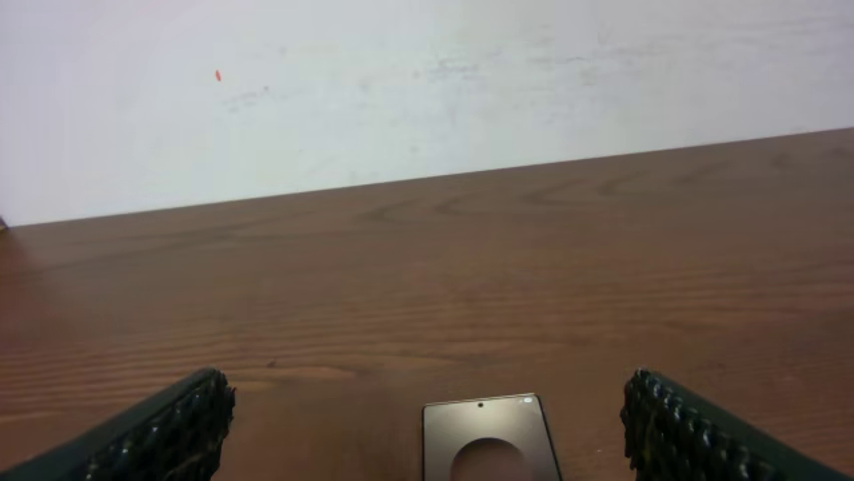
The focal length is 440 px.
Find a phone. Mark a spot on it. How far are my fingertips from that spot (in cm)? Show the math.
Where the fingertips would meet: pixel (425, 394), depth: about 9.5 cm
Phone: pixel (485, 434), depth: about 25.6 cm
Ahead = object depth - fingertip depth = 25.6 - 9.5 = 16.1 cm
Right of the fingertips: about 3.4 cm
Down from the fingertips: about 8.1 cm
Distance = sqrt(ahead^2 + right^2 + down^2) = sqrt(16.1^2 + 3.4^2 + 8.1^2) = 18.3 cm
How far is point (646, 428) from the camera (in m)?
0.090
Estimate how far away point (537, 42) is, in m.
0.524
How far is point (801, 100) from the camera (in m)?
0.596
